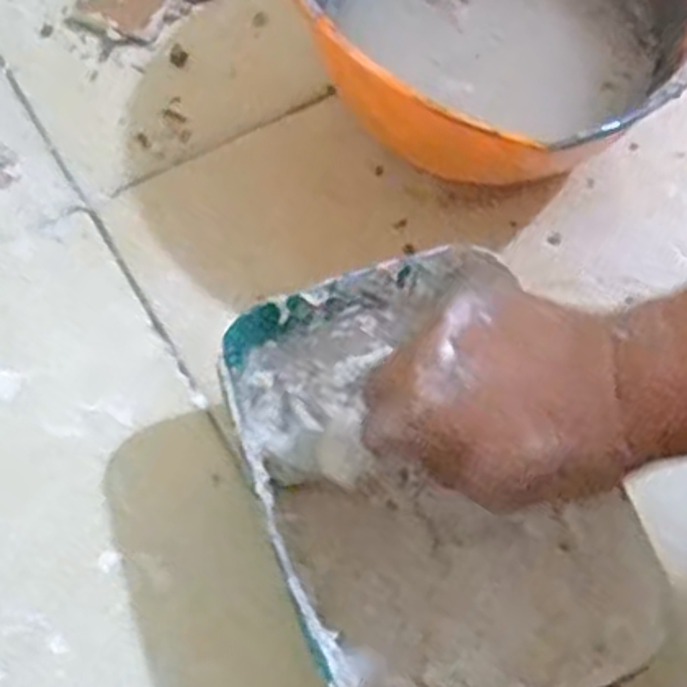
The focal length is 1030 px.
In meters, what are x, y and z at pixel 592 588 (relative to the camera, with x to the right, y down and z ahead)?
(0.108, 0.106, 0.442)

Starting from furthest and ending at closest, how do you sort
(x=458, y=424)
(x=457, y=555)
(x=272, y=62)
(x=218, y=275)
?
1. (x=272, y=62)
2. (x=218, y=275)
3. (x=457, y=555)
4. (x=458, y=424)

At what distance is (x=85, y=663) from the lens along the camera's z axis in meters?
0.460

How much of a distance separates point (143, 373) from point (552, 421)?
0.246 metres

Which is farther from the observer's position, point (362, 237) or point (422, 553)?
point (362, 237)

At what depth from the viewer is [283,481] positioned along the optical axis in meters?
0.480

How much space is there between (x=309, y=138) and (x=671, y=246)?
21.2 centimetres

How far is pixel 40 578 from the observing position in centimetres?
47.7

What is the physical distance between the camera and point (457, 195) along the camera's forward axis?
22.75 inches

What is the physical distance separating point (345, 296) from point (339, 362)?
48mm

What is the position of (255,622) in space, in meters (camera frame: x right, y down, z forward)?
(-0.041, 0.129, 0.478)

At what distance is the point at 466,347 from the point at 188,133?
11.38 inches

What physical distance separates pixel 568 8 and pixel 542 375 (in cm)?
30.5

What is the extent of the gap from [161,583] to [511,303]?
0.700ft

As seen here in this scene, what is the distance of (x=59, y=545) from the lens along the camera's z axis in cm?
48.4

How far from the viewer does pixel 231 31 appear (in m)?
0.633

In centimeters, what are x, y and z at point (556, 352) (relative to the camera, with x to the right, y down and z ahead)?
(7.6, 0.3, 36.8)

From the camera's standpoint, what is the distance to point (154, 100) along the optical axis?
613 mm

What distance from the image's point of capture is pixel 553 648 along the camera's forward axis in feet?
1.422

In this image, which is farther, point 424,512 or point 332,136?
point 332,136

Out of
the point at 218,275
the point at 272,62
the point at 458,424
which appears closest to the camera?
the point at 458,424

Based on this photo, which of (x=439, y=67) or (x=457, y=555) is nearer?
(x=457, y=555)

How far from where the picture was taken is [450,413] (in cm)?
36.4
